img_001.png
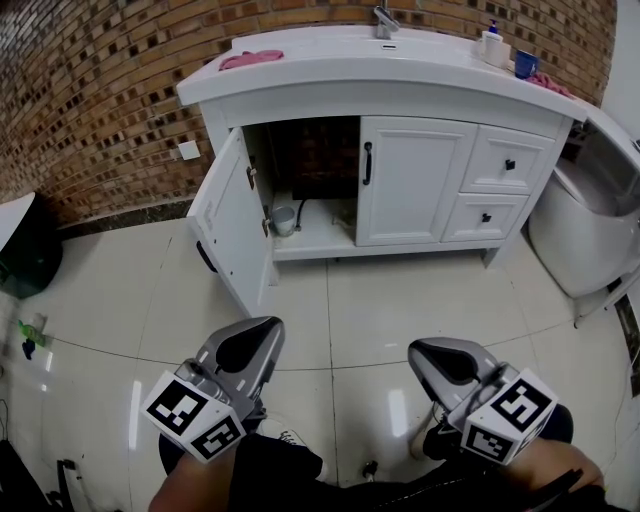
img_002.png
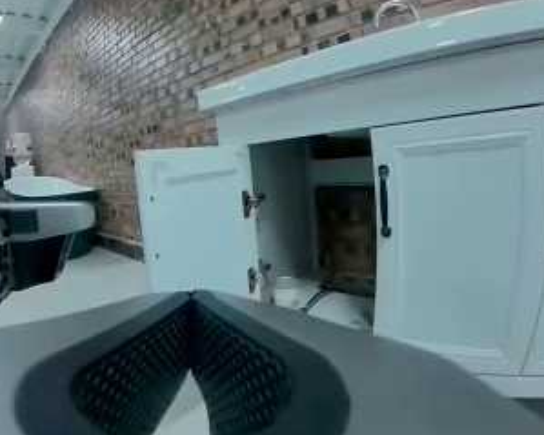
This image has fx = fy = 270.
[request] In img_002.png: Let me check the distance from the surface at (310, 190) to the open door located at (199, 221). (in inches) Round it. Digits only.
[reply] 22
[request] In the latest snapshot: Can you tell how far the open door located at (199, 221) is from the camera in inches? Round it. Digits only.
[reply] 19
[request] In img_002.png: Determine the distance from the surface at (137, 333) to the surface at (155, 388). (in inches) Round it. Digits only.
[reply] 1
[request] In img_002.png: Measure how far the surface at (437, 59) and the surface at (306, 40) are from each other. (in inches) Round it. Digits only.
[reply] 24
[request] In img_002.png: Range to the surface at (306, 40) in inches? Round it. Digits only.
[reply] 34
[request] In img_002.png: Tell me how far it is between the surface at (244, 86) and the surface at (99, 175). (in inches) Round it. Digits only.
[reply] 70
